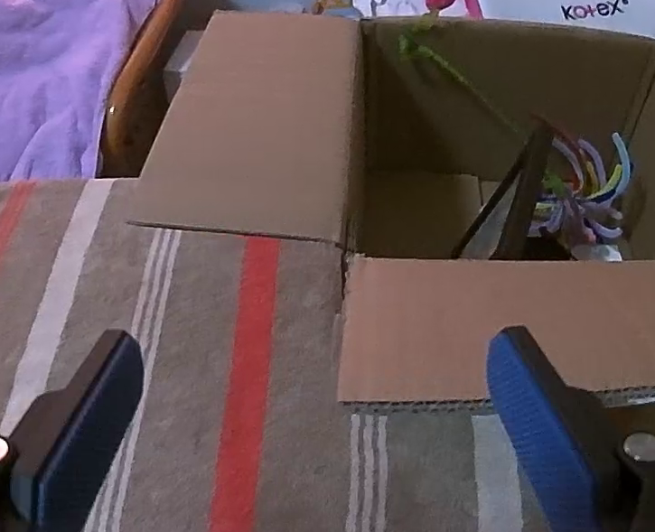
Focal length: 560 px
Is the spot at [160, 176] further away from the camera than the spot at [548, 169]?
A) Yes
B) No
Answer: B
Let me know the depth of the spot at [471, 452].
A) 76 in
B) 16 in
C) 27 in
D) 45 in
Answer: B
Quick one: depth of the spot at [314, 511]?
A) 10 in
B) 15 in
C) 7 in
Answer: B
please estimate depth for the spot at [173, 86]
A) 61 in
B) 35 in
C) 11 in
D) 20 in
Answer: B
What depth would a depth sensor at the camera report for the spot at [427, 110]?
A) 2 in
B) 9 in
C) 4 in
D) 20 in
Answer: D
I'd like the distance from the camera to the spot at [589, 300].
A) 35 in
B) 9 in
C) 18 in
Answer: B
